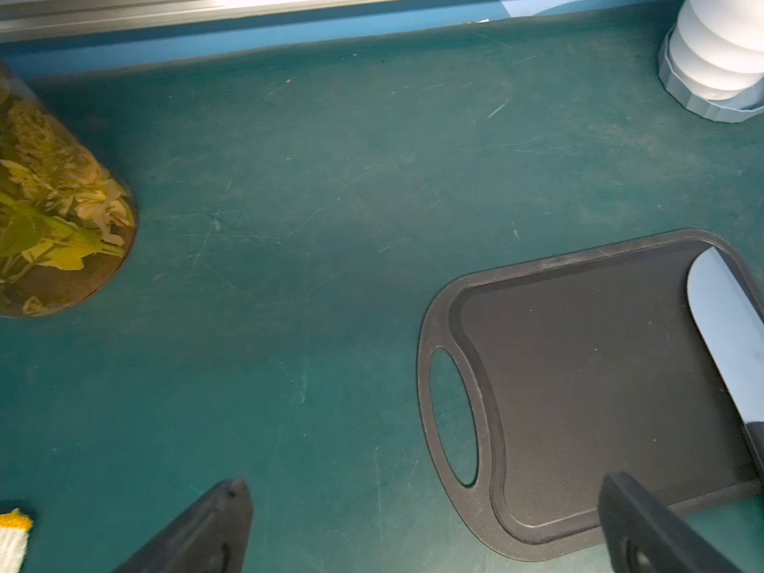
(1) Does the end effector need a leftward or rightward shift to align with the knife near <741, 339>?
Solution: The knife near <741, 339> is positioned to the gripper's right.
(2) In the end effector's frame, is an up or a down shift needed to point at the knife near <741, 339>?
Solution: To aim directly at the knife near <741, 339>, the end effector must shift, in its own frame, down.
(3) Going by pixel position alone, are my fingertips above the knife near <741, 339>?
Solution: No.
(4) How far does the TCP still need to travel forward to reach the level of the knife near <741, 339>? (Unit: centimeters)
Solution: The gripper's remaining advance to be level with the knife near <741, 339> is 17.9 cm.
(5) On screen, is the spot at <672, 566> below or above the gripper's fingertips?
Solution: In the picture, the spot at <672, 566> is below the gripper's fingertips.
